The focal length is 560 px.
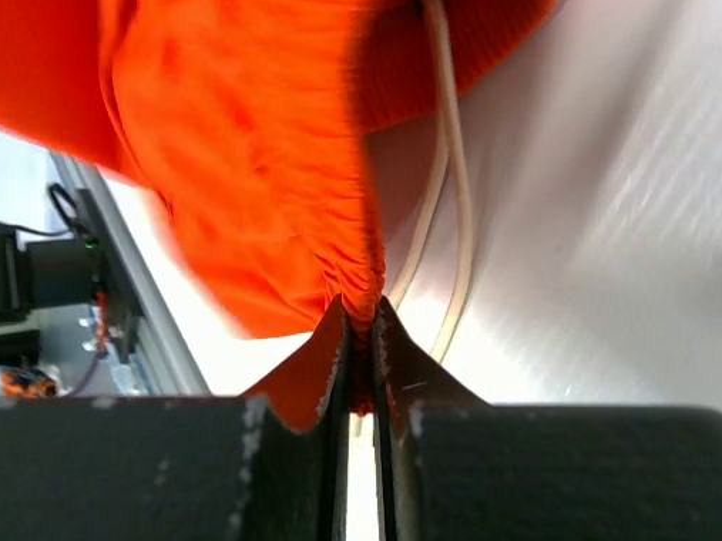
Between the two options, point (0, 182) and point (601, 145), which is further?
point (0, 182)

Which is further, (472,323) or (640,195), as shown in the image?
(472,323)

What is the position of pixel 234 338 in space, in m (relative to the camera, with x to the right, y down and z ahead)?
(-0.078, 0.041, 0.333)

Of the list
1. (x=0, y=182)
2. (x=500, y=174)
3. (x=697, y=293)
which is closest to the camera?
(x=697, y=293)

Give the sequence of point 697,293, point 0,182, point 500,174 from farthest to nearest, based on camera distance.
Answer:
1. point 0,182
2. point 500,174
3. point 697,293

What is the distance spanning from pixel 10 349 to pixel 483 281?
780 mm

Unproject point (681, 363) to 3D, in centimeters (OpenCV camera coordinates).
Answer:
(8.1, 2.4, 13.8)

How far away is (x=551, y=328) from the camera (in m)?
0.166

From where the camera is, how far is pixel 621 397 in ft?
0.495

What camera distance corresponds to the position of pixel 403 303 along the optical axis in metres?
0.216

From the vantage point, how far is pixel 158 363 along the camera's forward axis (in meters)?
0.445

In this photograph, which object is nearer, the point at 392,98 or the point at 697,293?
the point at 697,293

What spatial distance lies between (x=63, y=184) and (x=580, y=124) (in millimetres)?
635

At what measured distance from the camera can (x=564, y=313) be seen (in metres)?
0.163

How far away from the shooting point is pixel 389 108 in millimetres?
194

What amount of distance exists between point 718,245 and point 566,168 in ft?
0.150

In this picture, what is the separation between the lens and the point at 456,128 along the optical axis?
0.177 metres

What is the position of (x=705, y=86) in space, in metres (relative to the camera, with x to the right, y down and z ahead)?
(0.083, -0.044, 0.128)

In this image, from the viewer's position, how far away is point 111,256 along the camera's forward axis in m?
0.505

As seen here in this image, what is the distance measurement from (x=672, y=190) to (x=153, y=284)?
401 millimetres

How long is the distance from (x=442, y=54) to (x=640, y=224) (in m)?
0.081

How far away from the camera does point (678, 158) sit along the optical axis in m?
0.134
